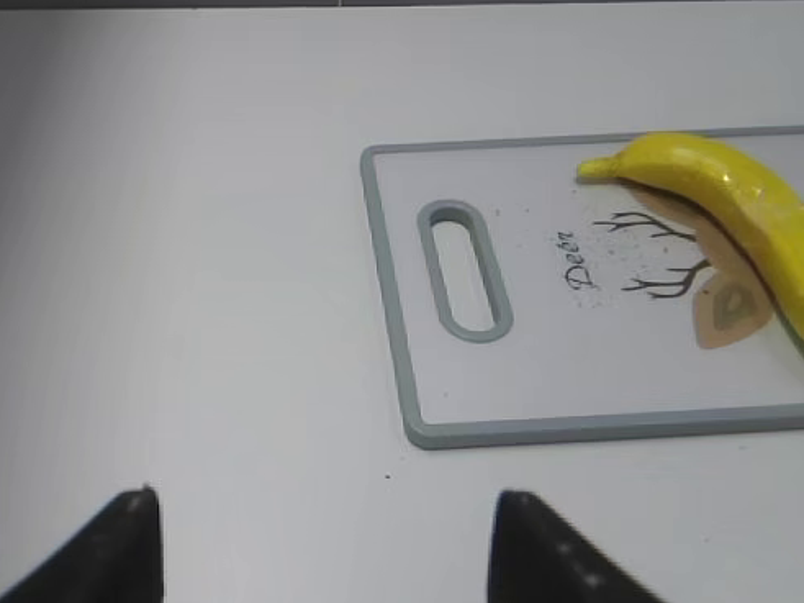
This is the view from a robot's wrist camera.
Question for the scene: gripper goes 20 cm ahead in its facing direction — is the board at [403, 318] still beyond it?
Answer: yes
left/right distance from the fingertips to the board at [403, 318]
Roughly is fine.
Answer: right: 5 cm
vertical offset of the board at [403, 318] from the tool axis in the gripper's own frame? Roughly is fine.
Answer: down: 7 cm
